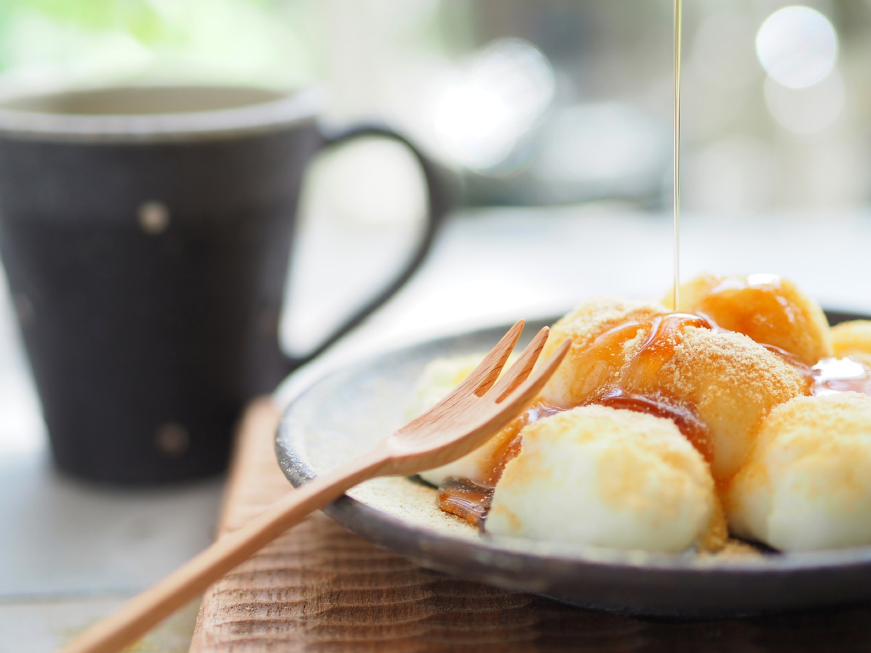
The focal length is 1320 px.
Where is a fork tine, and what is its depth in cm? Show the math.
Pixel: (491, 364)
Edge pixels: (446, 398), (525, 322)
Size in the image = sqrt((525 - 446)^2 + (398 - 322)^2) = 110 px
Real size ≈ 1.8 cm
Distance = focal length * real size / size in the image = 1320 * 1.8 / 110 = 21.6 cm
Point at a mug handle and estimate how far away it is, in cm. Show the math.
Pixel: (418, 251)
Edge pixels: (298, 367), (413, 145)
Size in the image = sqrt((413 - 298)^2 + (367 - 145)^2) = 250 px
Real size ≈ 5.7 cm
Distance = focal length * real size / size in the image = 1320 * 5.7 / 250 = 30.1 cm
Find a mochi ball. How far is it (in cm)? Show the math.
Pixel: (607, 484)
Edge pixels: (503, 476), (713, 493)
Size in the image = sqrt((713 - 503)^2 + (493 - 476)^2) = 211 px
Real size ≈ 3.0 cm
Distance = focal length * real size / size in the image = 1320 * 3.0 / 211 = 18.8 cm
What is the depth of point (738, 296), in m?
0.22
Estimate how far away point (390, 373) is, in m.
0.26
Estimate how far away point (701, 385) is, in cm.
20.2
